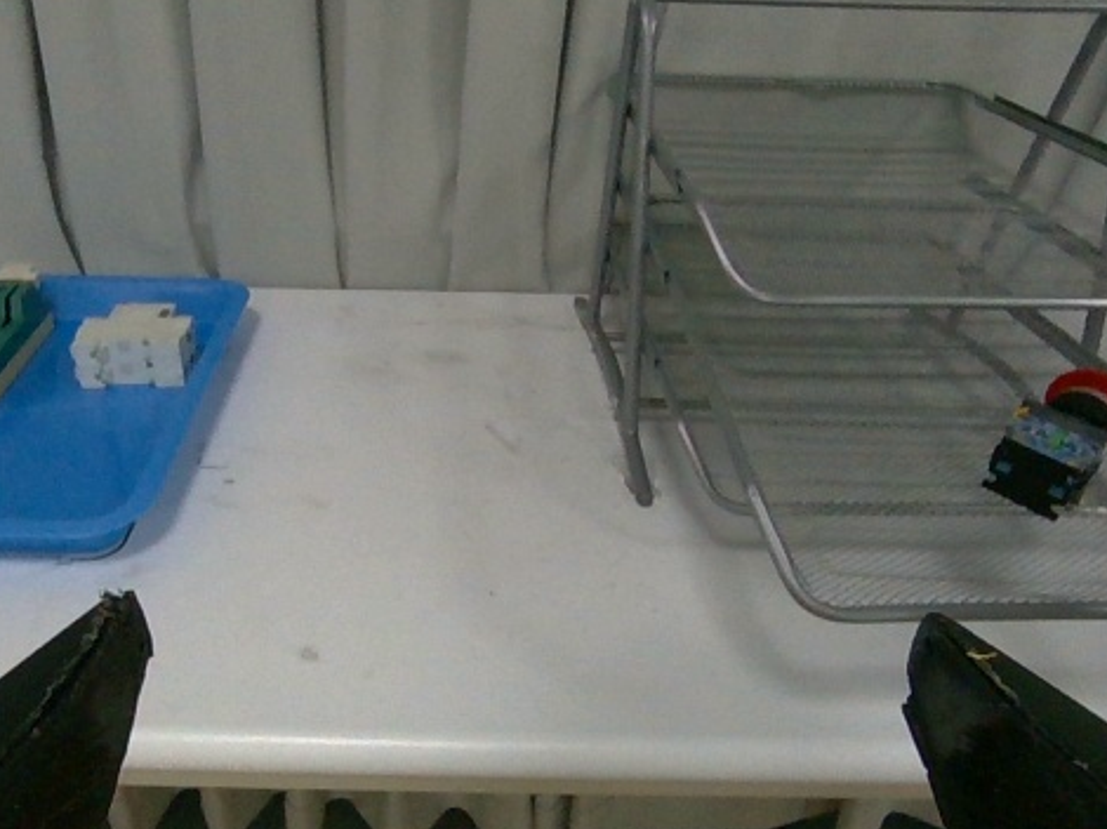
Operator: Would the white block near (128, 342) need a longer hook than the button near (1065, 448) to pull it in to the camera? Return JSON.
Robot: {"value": "yes"}
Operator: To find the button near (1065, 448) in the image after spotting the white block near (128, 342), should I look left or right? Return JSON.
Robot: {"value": "right"}
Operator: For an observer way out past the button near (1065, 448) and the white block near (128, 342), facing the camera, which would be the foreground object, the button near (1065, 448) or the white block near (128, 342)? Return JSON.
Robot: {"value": "the white block"}
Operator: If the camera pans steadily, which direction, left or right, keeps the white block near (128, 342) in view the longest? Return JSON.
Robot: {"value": "left"}
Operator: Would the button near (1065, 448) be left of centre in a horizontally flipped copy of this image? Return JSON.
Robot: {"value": "yes"}
